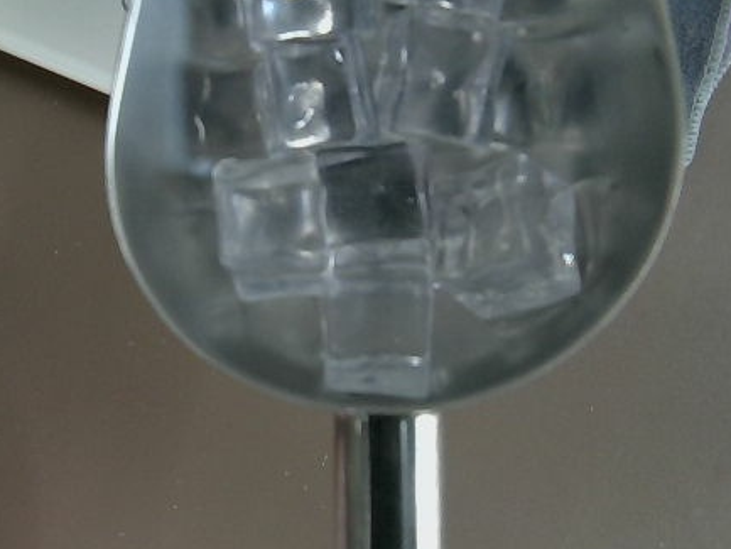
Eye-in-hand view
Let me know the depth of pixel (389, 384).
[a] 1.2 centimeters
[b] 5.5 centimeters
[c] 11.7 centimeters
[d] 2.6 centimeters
[c]
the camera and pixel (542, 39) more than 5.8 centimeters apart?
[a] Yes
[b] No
[a]
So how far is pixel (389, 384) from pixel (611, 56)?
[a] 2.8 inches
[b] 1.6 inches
[a]
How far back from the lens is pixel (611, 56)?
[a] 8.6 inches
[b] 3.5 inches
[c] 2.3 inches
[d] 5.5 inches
[d]
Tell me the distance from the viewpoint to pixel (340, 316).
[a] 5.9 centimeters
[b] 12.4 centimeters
[b]
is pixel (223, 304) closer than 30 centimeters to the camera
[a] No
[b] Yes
[b]
